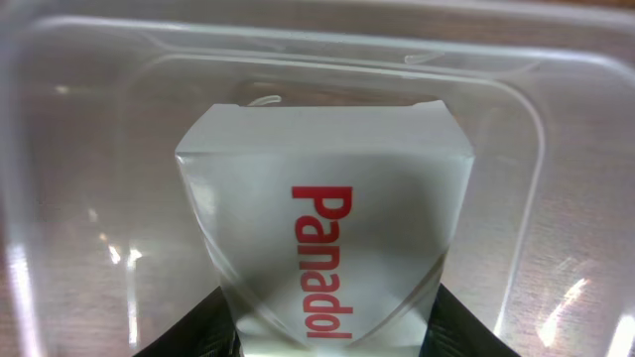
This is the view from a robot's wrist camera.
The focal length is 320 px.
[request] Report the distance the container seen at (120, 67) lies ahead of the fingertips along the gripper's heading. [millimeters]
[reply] 103 millimeters along the approach axis.
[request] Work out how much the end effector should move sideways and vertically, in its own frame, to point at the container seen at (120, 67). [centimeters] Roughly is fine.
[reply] Move 10 centimeters to the left and 5 centimeters up.
